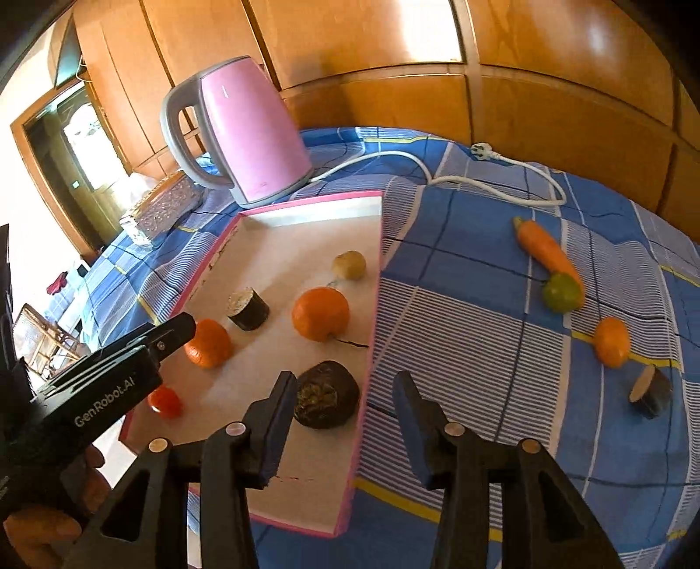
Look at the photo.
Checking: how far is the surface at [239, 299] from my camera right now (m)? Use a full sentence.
Relative to the camera, the surface at [239, 299] sits at a depth of 0.215 meters.
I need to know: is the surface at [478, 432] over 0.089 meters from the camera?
yep
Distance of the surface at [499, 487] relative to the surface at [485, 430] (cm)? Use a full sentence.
A string stretched from the surface at [485, 430] to the surface at [499, 487] would measure 3.9 centimeters.
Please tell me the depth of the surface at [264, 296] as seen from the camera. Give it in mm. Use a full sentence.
The camera sees the surface at [264, 296] at a depth of 245 millimeters.
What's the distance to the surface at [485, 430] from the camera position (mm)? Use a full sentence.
The surface at [485, 430] appears at a camera distance of 134 millimeters.
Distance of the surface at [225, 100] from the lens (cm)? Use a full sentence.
From the viewpoint of this photo, the surface at [225, 100] is 25.8 centimeters away.
